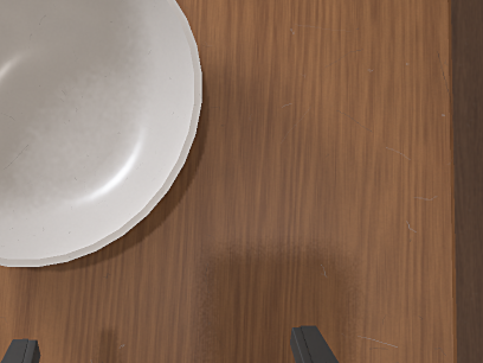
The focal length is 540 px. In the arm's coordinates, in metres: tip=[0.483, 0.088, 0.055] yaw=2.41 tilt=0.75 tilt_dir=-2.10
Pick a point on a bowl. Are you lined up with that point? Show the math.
Bowl: pixel (40, 103)
Where the gripper would land if lowered straight down: (204, 322)
Offset right in the image ≈ -0.073 m
Offset up in the image ≈ 0.107 m
Image right, in the arm's axes = (cos(yaw), sin(yaw)) = (cos(2.41), sin(2.41)) = (-0.744, 0.668)
Image up, in the arm's axes = (-sin(yaw), cos(yaw)) = (-0.668, -0.744)
Move = offset right * image right + offset up * image up = -0.073 * (-0.744, 0.668) + 0.107 * (-0.668, -0.744) = (-0.017, -0.128) m
Target = tip + move = (0.483, 0.088) + (-0.017, -0.128) = (0.466, -0.040) m
Distance to move = sqrt((-0.017)^2 + (-0.128)^2) = 0.129 m
Lined up (within 0.02 m)? 0.129 >= 0.02, so no
